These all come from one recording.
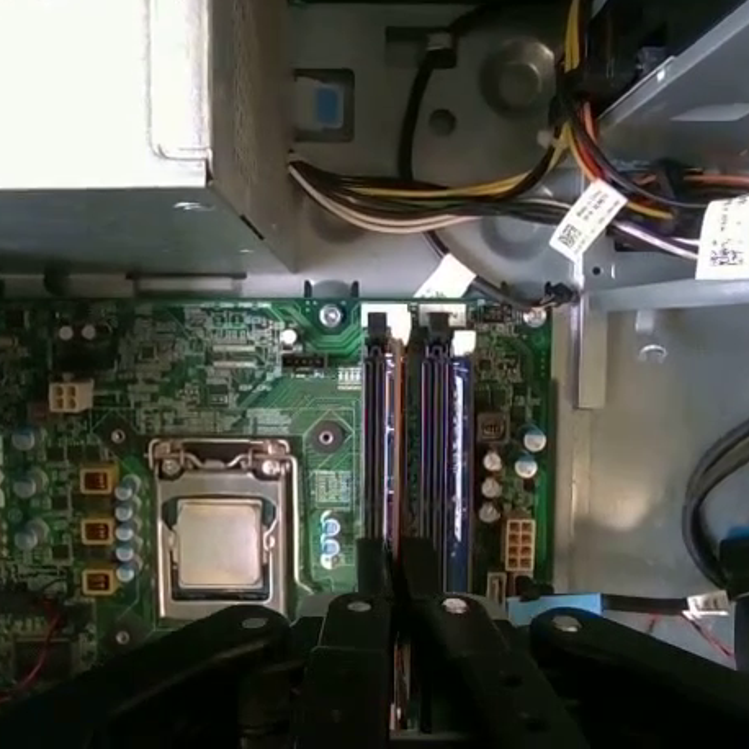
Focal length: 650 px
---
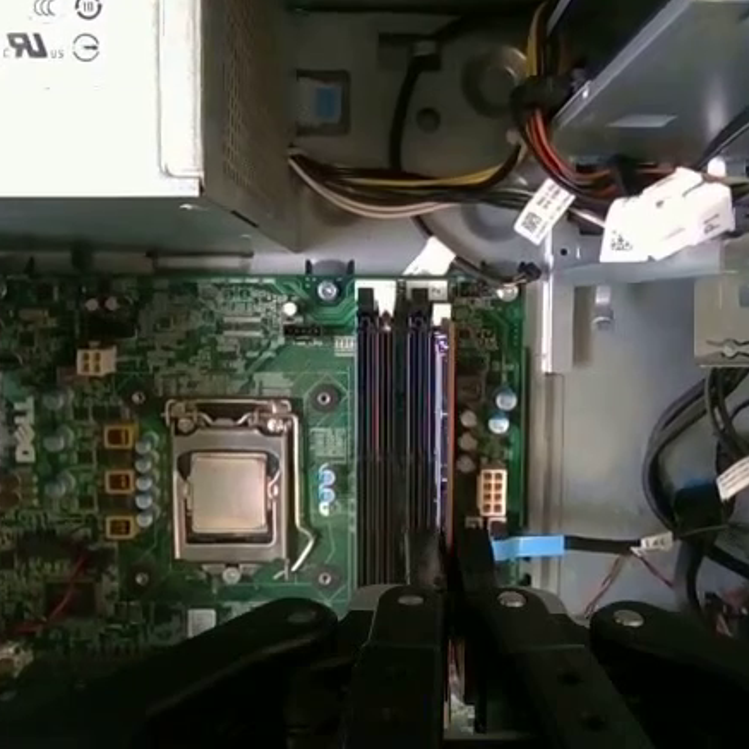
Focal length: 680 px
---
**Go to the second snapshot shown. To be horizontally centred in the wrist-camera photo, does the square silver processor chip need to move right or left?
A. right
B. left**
A

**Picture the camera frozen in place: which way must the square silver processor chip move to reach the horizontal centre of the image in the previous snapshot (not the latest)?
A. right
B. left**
A

